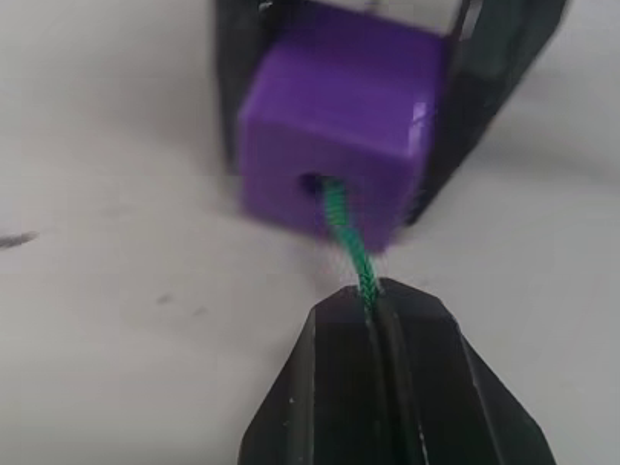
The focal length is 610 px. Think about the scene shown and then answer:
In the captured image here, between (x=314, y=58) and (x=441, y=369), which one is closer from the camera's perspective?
(x=441, y=369)

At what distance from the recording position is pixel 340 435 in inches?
2.40

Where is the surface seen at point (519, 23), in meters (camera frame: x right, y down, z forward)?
(0.033, -0.033, 0.094)

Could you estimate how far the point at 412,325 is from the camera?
2.94 inches

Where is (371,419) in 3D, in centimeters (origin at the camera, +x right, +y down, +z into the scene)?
(0.6, 2.0, 6.3)

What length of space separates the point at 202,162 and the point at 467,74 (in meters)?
0.051

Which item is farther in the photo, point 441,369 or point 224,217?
point 224,217

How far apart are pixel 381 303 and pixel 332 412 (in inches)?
0.87

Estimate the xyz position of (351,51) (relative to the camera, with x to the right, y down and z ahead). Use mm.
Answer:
(7, -31, 103)

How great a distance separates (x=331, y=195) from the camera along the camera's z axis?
0.102 metres

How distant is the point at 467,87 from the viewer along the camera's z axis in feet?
0.320

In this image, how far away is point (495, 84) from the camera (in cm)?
9.6

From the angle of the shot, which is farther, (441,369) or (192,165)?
(192,165)

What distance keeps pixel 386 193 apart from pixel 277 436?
0.047 metres

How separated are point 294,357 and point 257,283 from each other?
0.029 meters

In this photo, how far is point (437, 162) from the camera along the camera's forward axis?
0.103m

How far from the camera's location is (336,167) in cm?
9.8

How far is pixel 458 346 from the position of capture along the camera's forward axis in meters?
0.072

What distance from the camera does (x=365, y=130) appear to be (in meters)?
0.094

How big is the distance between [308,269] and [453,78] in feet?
0.131

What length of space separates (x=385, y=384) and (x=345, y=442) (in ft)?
0.034
